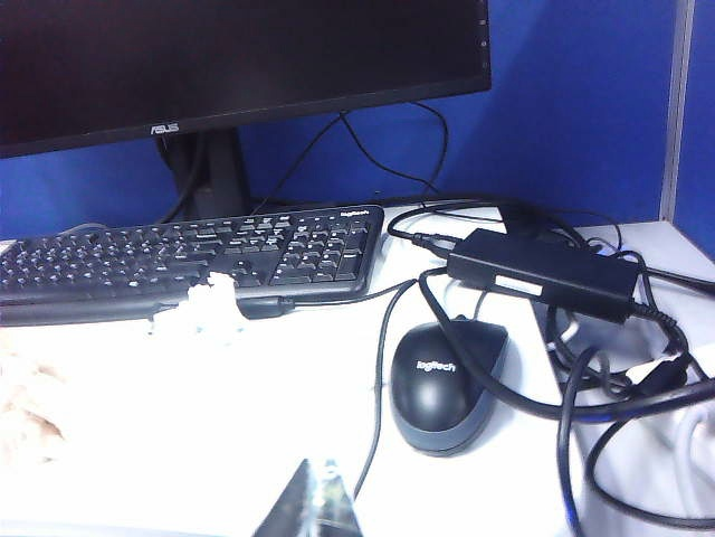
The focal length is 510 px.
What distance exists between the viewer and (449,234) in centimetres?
51.3

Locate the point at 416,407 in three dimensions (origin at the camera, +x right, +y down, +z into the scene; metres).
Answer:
(0.026, 0.070, 0.251)

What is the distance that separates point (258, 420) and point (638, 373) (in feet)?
0.749

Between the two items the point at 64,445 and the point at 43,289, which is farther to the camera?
the point at 43,289

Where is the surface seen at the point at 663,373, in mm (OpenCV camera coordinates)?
(170, 60, 291)

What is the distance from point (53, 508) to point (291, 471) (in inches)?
4.99

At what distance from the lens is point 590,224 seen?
61.6 centimetres

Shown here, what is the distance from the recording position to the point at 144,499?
25.9cm

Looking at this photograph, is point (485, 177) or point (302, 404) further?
point (485, 177)

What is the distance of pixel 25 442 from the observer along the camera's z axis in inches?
12.38

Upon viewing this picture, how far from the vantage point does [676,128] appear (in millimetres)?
559

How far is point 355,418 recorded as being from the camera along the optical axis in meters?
0.286

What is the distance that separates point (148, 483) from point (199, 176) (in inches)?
14.82

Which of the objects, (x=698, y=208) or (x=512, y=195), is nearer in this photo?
(x=698, y=208)

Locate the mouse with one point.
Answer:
(447, 382)

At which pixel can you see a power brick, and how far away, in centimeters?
[542,272], 36.7 centimeters

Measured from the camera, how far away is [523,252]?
0.395 m

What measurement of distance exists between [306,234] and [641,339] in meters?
0.298

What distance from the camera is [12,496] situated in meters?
0.276
